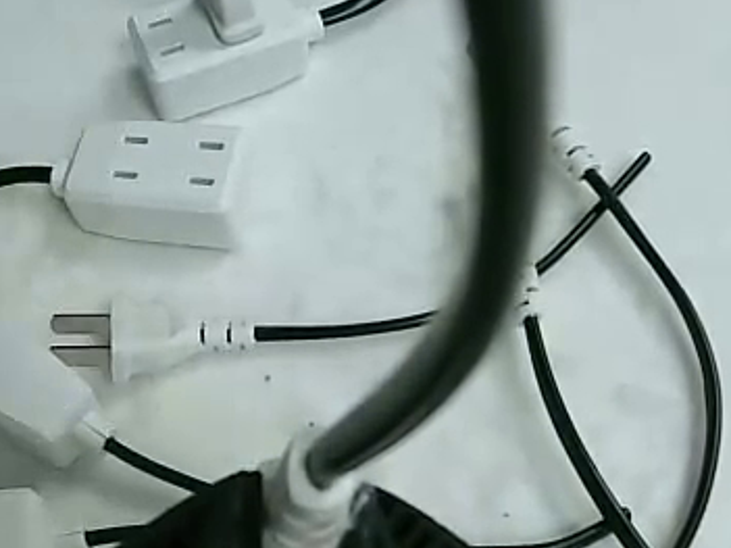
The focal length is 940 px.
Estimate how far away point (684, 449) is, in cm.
23.6
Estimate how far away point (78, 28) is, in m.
0.307
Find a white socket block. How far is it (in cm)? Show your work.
Location: (194, 73)
Edge pixels: (142, 71), (320, 19)
Size in pixels = sqrt((320 - 142)^2 + (71 - 19)^2) = 185 px
Actual size: about 5.5 cm
Distance from the camera = focal length * actual size / size in pixels = 940 * 5.5 / 185 = 27.9 cm
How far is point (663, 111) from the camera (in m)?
0.281
